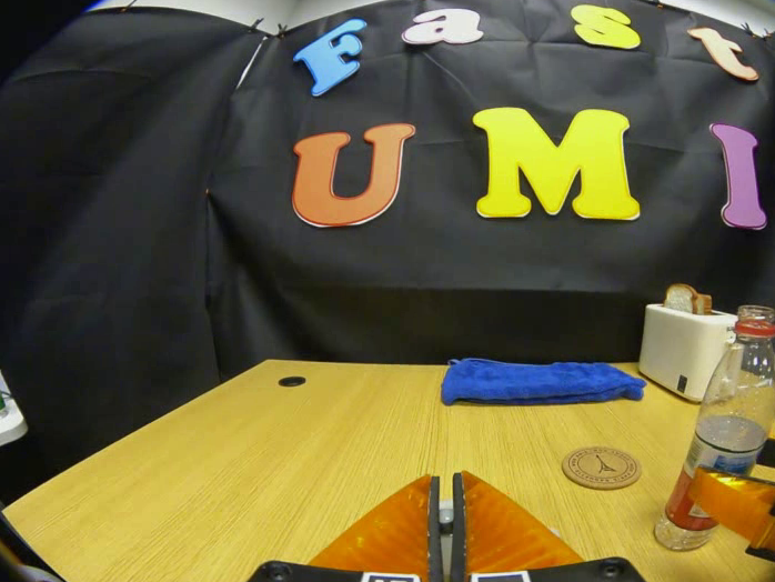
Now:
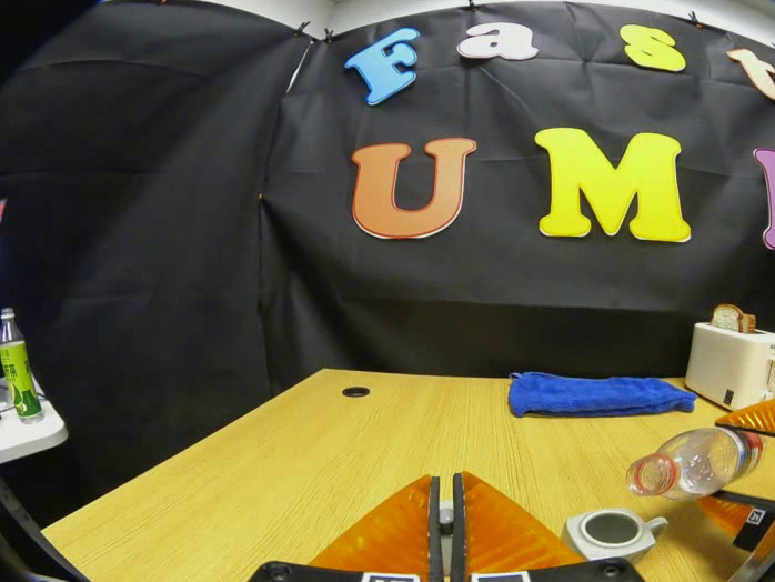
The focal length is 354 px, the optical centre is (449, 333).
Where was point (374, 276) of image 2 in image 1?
[313, 265]
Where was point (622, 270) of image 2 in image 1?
[566, 250]
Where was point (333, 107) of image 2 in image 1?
[280, 100]
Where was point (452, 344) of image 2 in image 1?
[391, 332]
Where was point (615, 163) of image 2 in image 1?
[557, 141]
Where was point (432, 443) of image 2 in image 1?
[354, 432]
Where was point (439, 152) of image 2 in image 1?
[377, 138]
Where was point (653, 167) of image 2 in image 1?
[598, 143]
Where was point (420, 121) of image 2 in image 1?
[361, 109]
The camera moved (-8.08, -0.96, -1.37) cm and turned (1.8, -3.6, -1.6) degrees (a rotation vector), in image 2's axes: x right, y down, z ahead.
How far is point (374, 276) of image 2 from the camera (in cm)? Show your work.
Same point in image 1: (313, 265)
Lens distortion: too large to triangulate
Depth ≈ 75.7 cm
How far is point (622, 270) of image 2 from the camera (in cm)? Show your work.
Same point in image 1: (566, 250)
Lens distortion: too large to triangulate
Depth ≈ 65.7 cm
